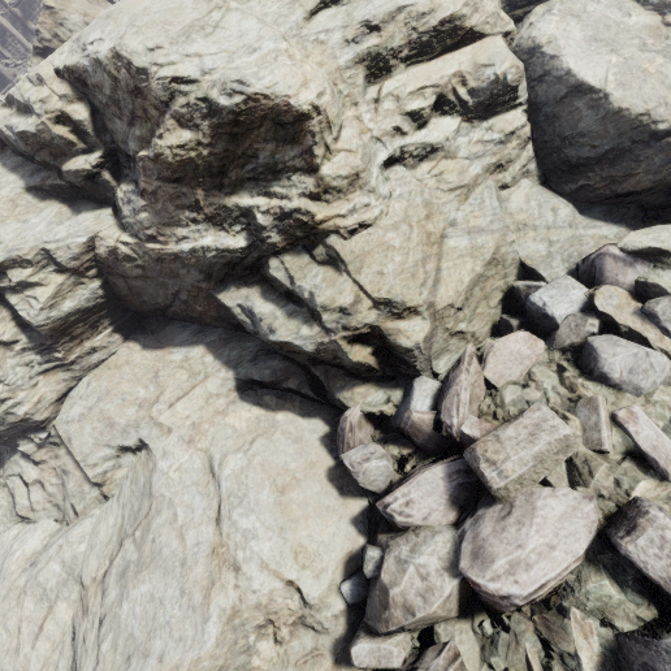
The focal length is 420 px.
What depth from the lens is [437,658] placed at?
437cm

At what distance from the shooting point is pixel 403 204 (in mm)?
5419

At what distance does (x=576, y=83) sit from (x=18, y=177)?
8.44 meters

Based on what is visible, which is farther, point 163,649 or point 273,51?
point 163,649

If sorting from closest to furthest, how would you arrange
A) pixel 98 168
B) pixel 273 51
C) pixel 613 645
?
1. pixel 613 645
2. pixel 273 51
3. pixel 98 168

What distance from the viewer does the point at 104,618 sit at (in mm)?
5872

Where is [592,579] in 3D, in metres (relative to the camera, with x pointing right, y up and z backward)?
(2.25, -2.12, -3.93)

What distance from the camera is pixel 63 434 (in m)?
7.79

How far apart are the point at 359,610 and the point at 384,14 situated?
7.22 metres

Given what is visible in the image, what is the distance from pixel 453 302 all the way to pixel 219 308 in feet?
12.6

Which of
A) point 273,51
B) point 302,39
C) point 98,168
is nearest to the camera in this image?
point 273,51

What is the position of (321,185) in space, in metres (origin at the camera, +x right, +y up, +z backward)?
(-0.17, 1.86, -4.99)

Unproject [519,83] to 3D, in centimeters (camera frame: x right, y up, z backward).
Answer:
(252, 348, -557)

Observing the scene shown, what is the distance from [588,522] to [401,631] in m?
2.16

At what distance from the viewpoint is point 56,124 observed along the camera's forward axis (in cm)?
548

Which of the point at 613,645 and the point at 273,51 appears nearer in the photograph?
the point at 613,645

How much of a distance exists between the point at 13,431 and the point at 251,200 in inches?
264

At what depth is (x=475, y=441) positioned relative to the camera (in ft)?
15.9

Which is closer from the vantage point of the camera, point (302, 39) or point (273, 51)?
point (273, 51)

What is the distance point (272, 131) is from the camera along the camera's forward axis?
4620 mm

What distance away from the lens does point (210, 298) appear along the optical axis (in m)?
6.73

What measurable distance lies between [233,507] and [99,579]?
2.83 m

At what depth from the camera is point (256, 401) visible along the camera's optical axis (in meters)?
7.10
